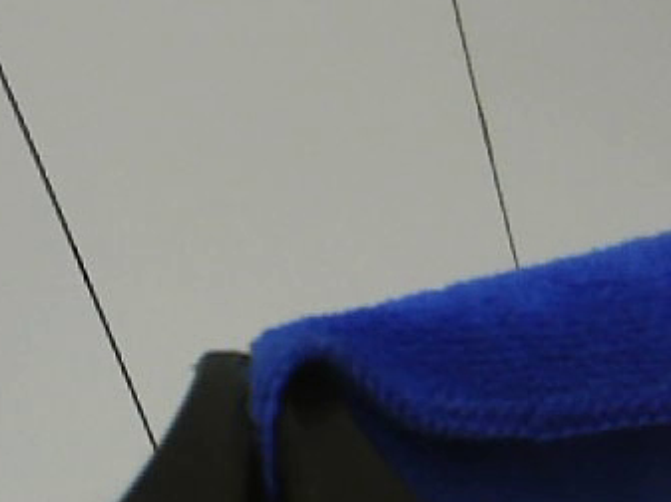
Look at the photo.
Depth estimate for the spot at pixel (385, 28), please. Measure in mm. Digits only. Answer: 905
Less than 2300 mm from the camera: is that where the spot at pixel (401, 30) is? Answer yes or no. Answer: Yes.
Find the depth of the spot at pixel (237, 214). Measure in mm. Digits only. Answer: 921
